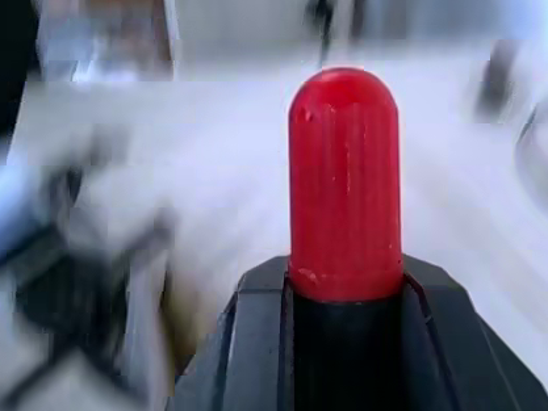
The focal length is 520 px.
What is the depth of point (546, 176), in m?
0.502
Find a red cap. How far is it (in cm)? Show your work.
Position in the image: (343, 176)
Edge pixels: (343, 68), (345, 301)
Size in the image = √((345 - 343)² + (301 - 68)²) = 233 px
Physical size ≈ 3.5 cm
Distance = focal length × physical size / size in the image = 520 × 3.5 / 233 = 7.8 cm
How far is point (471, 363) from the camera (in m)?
0.064
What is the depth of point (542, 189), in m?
0.486
